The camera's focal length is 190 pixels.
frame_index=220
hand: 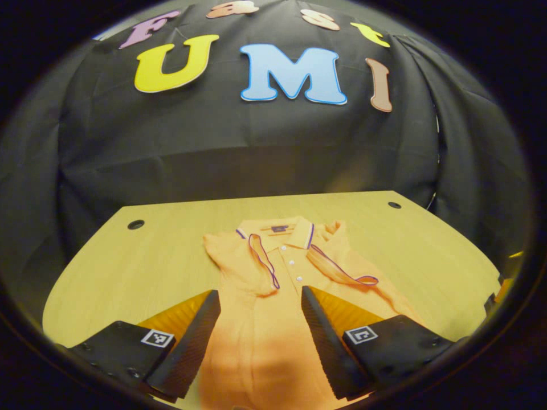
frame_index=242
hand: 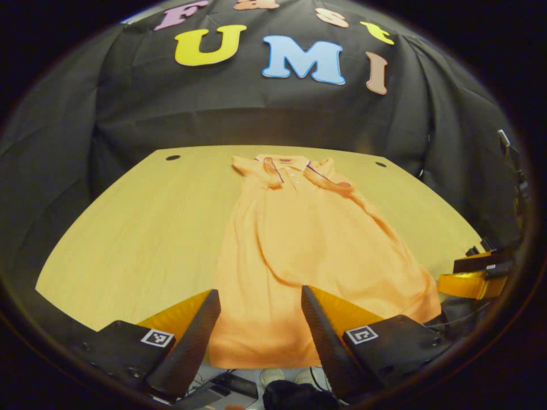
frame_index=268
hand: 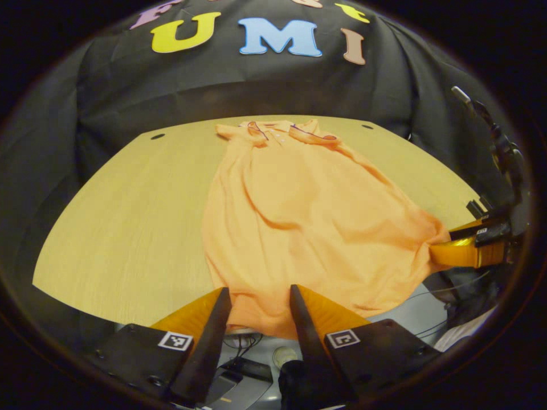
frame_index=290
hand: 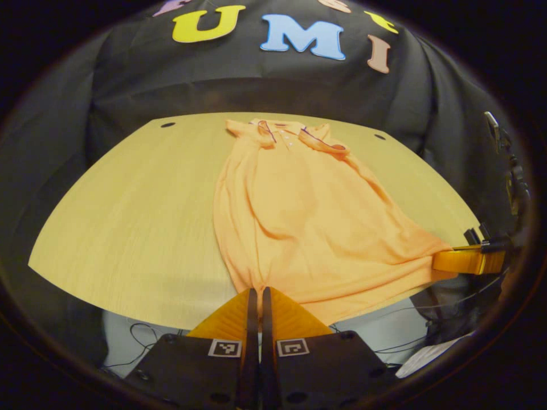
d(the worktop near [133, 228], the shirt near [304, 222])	10 in
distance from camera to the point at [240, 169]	13 in
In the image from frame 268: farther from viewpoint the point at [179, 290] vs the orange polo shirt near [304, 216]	The orange polo shirt near [304, 216]
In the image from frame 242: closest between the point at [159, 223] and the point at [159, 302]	The point at [159, 302]
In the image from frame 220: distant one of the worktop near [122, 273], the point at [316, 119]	The point at [316, 119]
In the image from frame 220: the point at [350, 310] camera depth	4 in
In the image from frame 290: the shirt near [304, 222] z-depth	10 in
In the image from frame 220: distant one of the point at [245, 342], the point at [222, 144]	The point at [222, 144]
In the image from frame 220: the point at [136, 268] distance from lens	11 in
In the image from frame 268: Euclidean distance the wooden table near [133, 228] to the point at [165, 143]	16 in
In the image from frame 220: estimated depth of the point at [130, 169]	20 in
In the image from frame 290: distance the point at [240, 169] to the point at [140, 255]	9 in
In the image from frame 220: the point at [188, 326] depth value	3 in
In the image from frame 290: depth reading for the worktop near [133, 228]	8 in
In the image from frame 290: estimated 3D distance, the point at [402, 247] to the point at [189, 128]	26 in
